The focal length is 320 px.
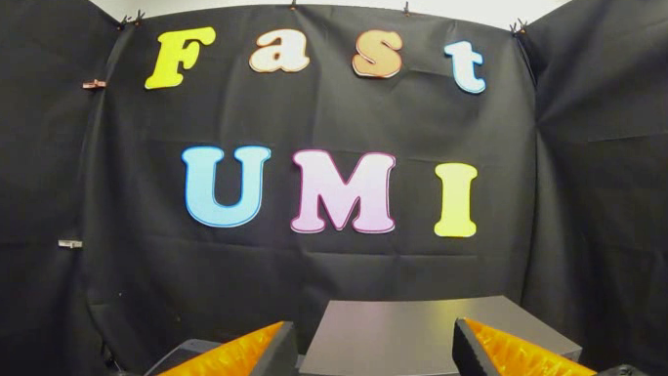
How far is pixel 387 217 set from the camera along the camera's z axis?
3.406 feet

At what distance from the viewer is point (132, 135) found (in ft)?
3.384

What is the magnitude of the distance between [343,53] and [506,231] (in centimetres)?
98.4

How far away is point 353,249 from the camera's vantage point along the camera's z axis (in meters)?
1.016

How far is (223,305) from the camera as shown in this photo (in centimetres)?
96.5

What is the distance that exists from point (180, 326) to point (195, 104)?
903 mm

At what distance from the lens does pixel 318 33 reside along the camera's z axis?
1134 mm

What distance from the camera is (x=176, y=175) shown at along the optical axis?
1024 millimetres

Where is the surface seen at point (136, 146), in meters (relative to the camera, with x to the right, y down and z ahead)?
(-0.747, -0.179, 1.027)

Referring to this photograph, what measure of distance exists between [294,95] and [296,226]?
1.702 ft

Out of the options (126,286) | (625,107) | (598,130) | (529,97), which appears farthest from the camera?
(529,97)

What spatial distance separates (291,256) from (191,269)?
353 millimetres

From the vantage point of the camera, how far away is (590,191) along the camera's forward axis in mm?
817

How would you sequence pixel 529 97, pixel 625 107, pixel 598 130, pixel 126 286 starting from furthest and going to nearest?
pixel 529 97 → pixel 126 286 → pixel 598 130 → pixel 625 107

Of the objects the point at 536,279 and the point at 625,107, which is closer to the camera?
the point at 625,107

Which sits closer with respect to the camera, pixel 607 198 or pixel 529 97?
pixel 607 198

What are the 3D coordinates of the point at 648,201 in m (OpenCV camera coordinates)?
(0.890, 0.040, 0.580)

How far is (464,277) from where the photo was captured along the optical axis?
100.9 centimetres

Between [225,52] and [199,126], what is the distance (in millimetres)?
363

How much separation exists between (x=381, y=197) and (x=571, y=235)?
70.1 centimetres

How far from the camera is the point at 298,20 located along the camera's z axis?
1.147 meters

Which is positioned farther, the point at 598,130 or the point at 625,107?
the point at 598,130

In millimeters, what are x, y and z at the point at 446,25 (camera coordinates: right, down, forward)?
(471, -833, 1185)
